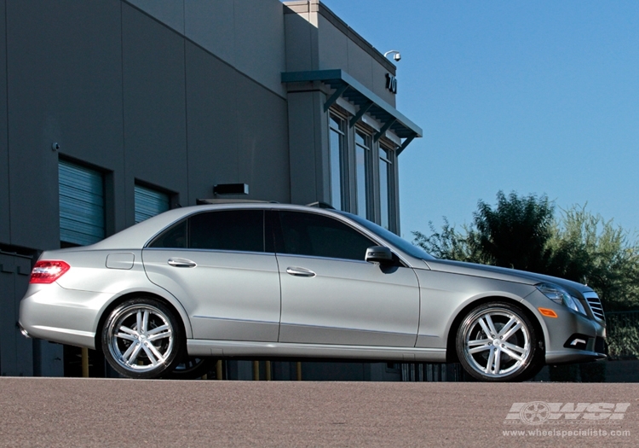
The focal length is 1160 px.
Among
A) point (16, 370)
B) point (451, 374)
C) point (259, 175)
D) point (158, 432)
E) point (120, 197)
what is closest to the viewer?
point (158, 432)

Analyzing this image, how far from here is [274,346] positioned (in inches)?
381

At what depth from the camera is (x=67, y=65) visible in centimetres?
1764

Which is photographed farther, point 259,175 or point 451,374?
point 451,374

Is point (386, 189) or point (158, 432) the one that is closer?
point (158, 432)

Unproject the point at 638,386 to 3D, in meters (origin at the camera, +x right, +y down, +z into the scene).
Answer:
(2.36, 1.20, 8.54)

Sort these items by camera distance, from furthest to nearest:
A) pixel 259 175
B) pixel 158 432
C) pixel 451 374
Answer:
pixel 451 374 → pixel 259 175 → pixel 158 432

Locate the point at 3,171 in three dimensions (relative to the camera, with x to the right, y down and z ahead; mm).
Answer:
(-4309, -709, 15766)

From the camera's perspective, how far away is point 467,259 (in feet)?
152

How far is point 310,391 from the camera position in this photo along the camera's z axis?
7.85 metres

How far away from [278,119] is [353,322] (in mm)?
17783

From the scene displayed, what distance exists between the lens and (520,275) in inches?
382

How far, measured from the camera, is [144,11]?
2031 cm

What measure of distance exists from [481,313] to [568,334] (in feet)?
2.43

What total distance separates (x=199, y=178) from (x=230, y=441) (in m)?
16.6

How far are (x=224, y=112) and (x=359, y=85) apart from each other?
21.2 ft

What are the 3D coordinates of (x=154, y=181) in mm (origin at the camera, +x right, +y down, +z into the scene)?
(-2884, -745, 20203)

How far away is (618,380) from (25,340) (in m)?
16.3

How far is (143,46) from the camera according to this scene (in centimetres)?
2020

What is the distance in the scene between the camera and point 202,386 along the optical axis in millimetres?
8188

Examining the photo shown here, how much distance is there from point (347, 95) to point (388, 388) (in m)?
22.0

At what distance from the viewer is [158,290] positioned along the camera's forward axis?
981 centimetres

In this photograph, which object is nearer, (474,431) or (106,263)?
(474,431)
